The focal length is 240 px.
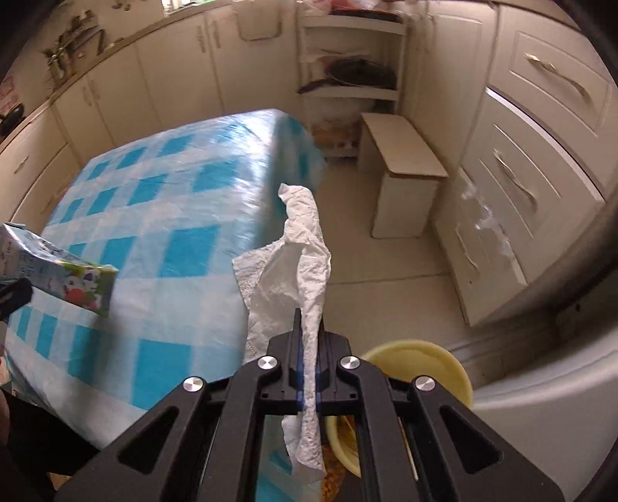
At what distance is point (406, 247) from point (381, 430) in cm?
70.7

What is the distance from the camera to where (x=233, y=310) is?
0.158m

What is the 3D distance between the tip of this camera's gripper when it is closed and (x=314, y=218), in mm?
62

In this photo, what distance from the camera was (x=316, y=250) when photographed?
119 millimetres

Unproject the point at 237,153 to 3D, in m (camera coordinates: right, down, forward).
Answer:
(-0.094, -0.137, 0.277)

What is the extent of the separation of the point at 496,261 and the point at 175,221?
1.758 feet

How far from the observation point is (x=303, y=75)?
30.45 inches

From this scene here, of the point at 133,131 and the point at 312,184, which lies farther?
the point at 133,131

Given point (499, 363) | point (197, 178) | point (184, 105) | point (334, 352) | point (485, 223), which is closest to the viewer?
point (334, 352)

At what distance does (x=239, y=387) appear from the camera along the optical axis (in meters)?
0.065

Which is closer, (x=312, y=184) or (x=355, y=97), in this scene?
(x=312, y=184)

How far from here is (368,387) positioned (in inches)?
2.59

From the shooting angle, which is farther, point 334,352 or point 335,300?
point 335,300

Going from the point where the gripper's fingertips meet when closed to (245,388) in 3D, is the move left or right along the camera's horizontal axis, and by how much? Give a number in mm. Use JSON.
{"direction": "left", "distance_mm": 21}

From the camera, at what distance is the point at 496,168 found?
1.088 ft

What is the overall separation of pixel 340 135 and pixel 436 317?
72.4 cm

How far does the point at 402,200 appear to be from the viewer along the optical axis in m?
0.589

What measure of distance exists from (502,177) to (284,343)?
0.481 meters

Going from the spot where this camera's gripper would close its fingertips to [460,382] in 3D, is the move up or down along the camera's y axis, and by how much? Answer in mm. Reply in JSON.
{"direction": "down", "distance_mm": 146}

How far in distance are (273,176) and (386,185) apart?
39.0 centimetres

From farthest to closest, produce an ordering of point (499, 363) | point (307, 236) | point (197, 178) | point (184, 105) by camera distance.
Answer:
point (184, 105), point (499, 363), point (197, 178), point (307, 236)

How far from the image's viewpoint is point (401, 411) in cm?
6.4

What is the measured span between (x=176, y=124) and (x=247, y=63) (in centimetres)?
47.2

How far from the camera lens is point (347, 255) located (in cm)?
68.1

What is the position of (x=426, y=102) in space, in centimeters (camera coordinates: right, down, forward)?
(35.6, -47.7, 54.1)

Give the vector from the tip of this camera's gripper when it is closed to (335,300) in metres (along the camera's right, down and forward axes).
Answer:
(0.067, 0.071, 0.480)

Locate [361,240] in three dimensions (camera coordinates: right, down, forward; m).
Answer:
(0.158, -0.055, 0.709)
